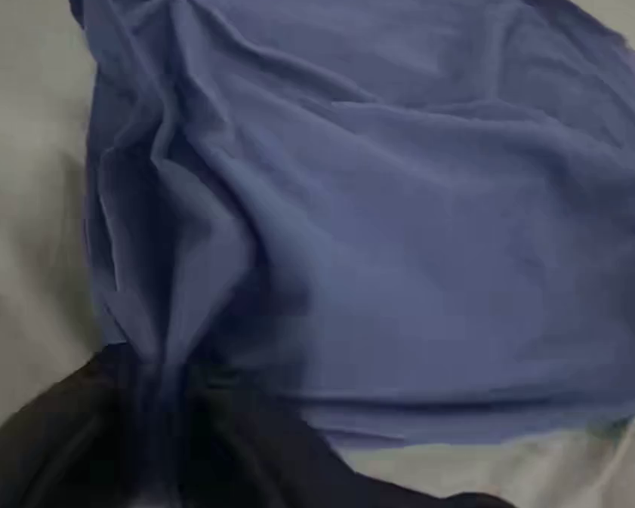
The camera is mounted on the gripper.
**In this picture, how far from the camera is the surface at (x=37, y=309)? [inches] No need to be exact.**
4 in

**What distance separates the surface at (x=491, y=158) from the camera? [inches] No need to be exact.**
8 in

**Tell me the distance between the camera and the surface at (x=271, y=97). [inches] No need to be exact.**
7 in

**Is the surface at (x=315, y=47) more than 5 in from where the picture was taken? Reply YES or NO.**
YES

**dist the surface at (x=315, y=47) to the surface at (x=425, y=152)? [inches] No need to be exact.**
3 in

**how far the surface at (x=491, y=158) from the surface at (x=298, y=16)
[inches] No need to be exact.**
5 in

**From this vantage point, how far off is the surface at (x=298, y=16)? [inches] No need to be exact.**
7 in

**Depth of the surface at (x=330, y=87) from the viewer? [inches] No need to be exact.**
7 in

